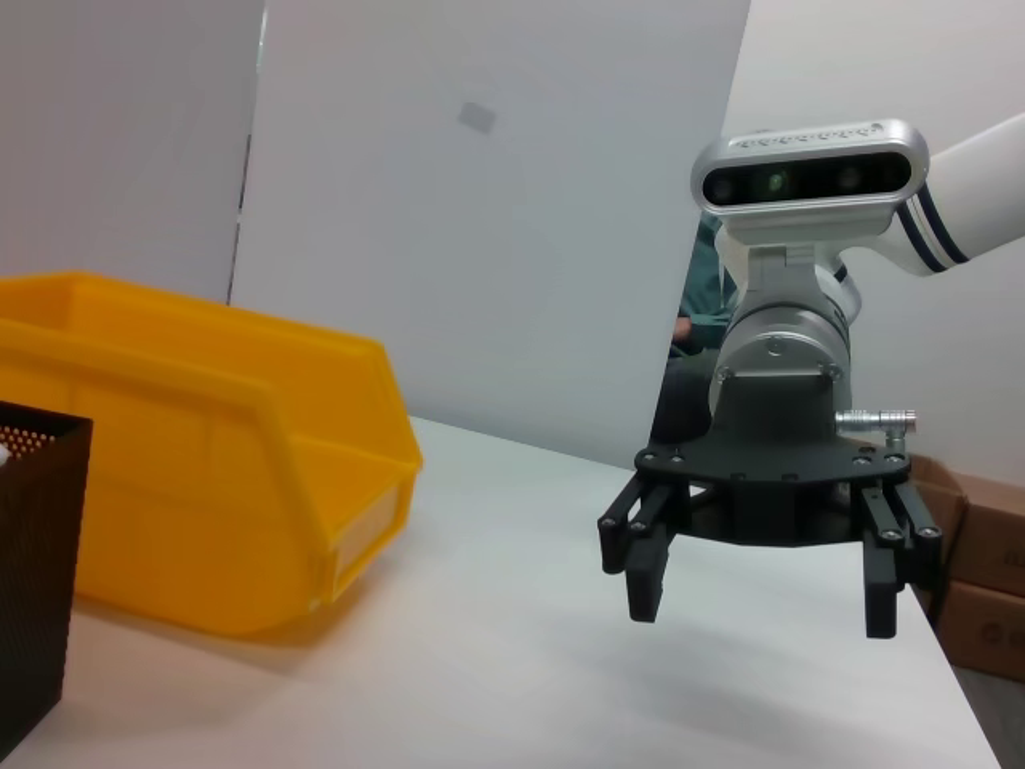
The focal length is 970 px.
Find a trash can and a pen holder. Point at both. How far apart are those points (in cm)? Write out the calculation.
Trash can: pixel (194, 465), depth ≈ 41.0 cm
Pen holder: pixel (29, 561), depth ≈ 31.4 cm
Difference across the image ≈ 3.2 cm
Depth difference = 41.0 − 31.4 = 9.6 cm
Straight-line distance = √(difference across the image² + depth difference²) = √(3.2² + 9.6²) = 10.1 cm
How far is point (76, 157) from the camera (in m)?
0.660
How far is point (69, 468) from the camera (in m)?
0.329
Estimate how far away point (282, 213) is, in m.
0.892
